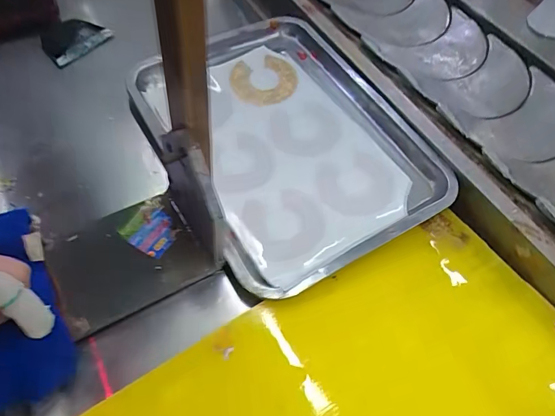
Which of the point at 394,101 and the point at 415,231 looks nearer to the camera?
the point at 415,231

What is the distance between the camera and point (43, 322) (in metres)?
0.283

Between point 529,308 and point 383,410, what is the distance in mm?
179

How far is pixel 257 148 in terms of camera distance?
46.4 cm

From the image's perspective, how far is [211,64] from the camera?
21.48 inches

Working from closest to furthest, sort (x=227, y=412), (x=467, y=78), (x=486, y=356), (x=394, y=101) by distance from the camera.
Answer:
(x=227, y=412) → (x=486, y=356) → (x=394, y=101) → (x=467, y=78)

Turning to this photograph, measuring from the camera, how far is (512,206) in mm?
446

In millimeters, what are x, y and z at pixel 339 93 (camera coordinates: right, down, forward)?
(80, -147, 529)

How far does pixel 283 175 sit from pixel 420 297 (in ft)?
0.597

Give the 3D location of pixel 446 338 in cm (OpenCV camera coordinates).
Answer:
(14.5, 11.1, 35.1)

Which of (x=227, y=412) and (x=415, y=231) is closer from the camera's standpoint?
(x=227, y=412)

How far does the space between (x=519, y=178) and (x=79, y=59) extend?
0.529 meters

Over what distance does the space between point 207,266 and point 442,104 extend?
1.153 ft

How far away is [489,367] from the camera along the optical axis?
34.4 cm

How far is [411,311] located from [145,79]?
394mm

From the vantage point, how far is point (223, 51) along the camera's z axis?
21.34 inches

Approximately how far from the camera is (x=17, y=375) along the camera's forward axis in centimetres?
29.9

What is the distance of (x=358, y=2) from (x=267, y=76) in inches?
10.51

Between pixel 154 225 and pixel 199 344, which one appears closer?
pixel 199 344

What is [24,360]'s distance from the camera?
0.301 m

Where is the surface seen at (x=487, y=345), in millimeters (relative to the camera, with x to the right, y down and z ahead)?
(181, 118, 353)

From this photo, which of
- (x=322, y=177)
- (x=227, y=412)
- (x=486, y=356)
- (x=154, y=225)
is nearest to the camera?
(x=227, y=412)

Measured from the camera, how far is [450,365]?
0.343 metres
